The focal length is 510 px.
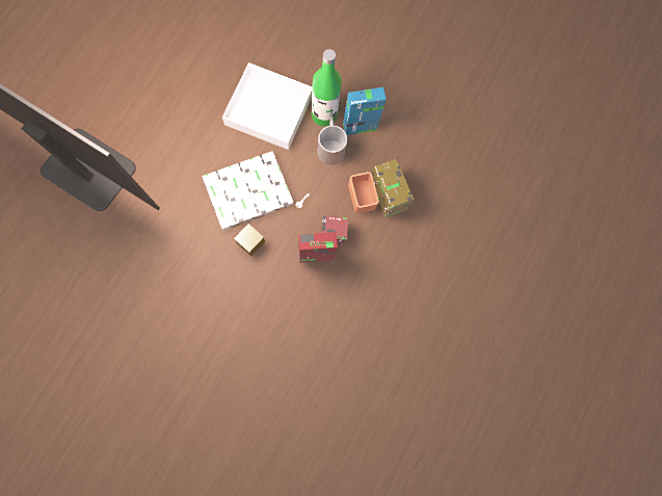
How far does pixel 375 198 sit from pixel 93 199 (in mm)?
779

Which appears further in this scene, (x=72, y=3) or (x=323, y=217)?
(x=72, y=3)

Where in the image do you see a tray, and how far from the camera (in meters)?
(267,106), 1.507 meters

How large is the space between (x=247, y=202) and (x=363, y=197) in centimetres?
32.6

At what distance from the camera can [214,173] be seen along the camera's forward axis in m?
1.435

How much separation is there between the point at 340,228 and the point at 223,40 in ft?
2.287

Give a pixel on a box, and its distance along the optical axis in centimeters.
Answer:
(364,110), 137.2 centimeters

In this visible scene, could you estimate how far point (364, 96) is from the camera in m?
1.331

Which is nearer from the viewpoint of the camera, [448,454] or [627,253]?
[448,454]

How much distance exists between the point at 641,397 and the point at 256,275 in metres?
1.094

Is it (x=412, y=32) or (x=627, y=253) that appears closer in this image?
(x=627, y=253)

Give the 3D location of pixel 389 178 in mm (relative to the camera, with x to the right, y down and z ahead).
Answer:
(156, -188, 1376)

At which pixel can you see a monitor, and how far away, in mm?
(62, 177), 1420 mm

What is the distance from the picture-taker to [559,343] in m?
1.403

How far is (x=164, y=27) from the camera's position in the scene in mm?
1549

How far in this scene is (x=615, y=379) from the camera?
4.559ft

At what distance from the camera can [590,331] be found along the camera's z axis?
1.415 m

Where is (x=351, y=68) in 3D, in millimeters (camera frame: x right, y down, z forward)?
(63, -546, 1553)

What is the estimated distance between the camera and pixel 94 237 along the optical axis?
1.397 metres

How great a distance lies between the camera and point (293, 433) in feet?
4.313
